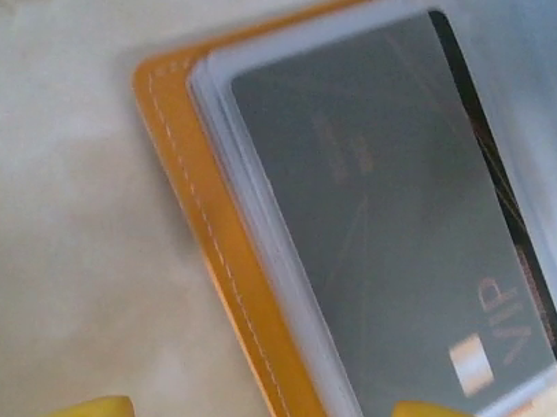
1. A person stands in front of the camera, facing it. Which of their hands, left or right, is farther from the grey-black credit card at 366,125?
Right
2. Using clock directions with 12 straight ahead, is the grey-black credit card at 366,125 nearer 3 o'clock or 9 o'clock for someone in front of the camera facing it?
9 o'clock
